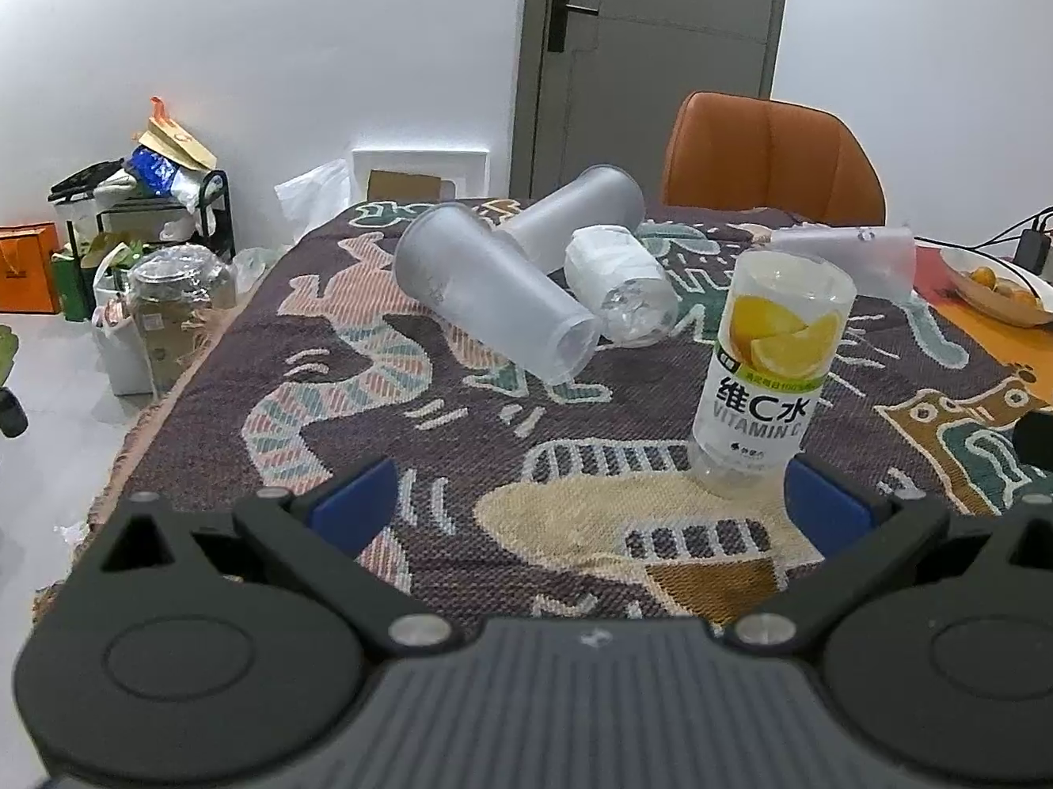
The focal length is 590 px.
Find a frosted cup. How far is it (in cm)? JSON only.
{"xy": [470, 273], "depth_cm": 40.1}
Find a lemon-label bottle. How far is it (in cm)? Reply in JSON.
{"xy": [787, 309], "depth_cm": 25.5}
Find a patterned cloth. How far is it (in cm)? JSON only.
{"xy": [541, 498], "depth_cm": 29.4}
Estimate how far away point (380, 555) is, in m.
0.24
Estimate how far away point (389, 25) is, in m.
1.60
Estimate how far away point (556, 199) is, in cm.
52.8
